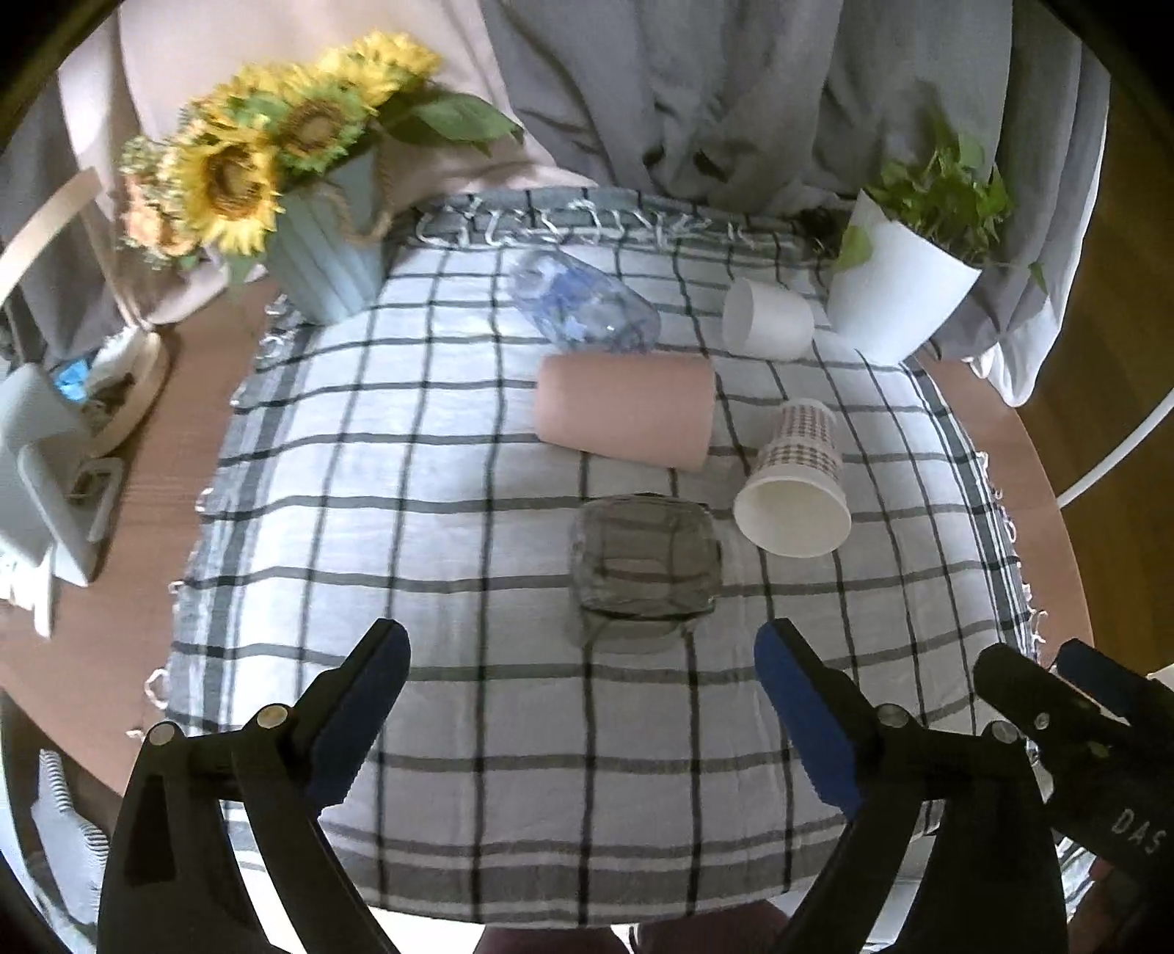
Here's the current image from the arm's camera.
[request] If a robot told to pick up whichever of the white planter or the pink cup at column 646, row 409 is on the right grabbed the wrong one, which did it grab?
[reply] The pink cup.
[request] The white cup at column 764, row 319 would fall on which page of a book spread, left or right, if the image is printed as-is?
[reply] Right.
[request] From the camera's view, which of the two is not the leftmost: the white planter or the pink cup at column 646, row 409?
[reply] The white planter.
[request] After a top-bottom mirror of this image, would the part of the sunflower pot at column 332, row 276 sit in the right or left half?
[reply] Left.
